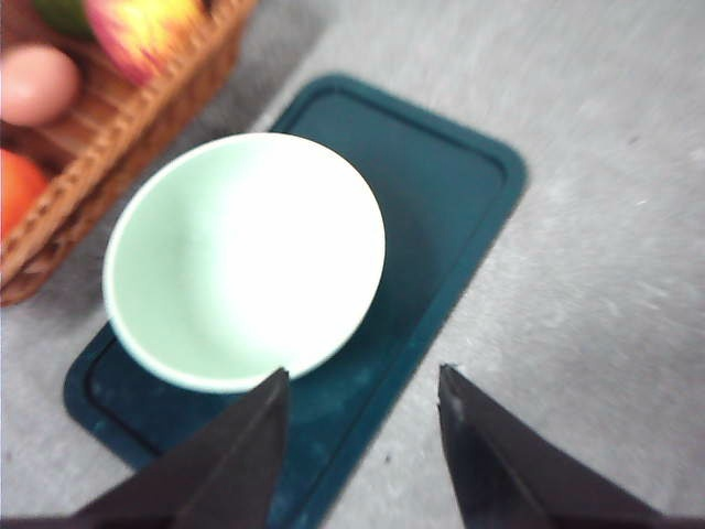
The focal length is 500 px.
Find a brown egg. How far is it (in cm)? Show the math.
Location: (40, 76)
Endpoints: (40, 44), (40, 123)
Size in pixels = 123 - 44 = 79 px
True size ≈ 5.3 cm
Depth = focal length · true size / size in pixels = 500 · 5.3 / 79 = 33.5 cm
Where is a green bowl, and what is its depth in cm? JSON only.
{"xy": [246, 254], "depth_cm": 28.7}
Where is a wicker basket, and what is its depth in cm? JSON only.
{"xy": [121, 123], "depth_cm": 27.0}
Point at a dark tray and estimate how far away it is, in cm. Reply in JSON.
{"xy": [446, 184], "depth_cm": 30.6}
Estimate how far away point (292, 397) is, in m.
0.264
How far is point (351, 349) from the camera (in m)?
0.271
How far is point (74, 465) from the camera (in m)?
0.265
